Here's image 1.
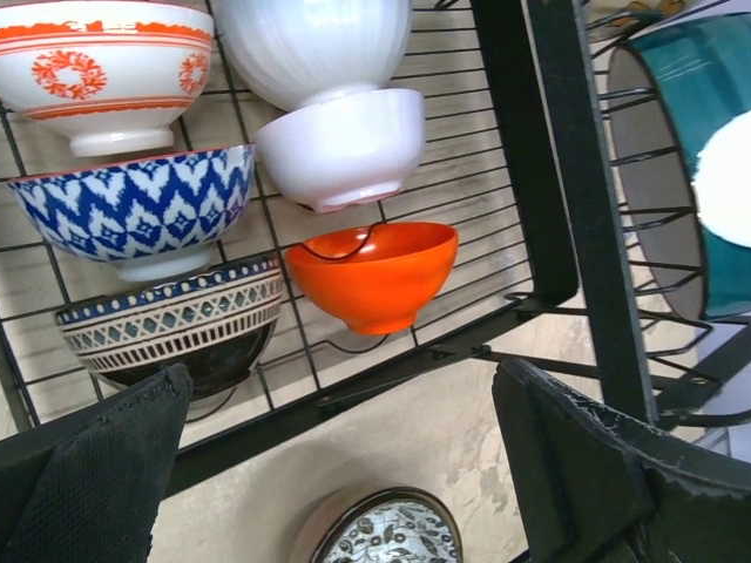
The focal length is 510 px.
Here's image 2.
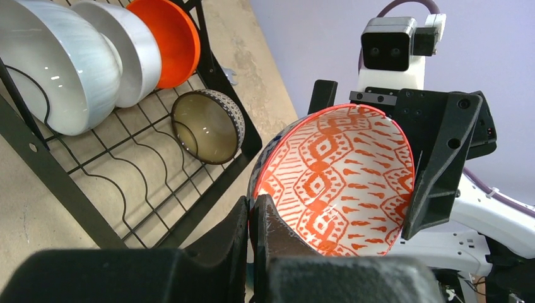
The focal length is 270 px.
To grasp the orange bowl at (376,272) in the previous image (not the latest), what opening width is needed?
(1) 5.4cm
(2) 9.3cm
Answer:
2
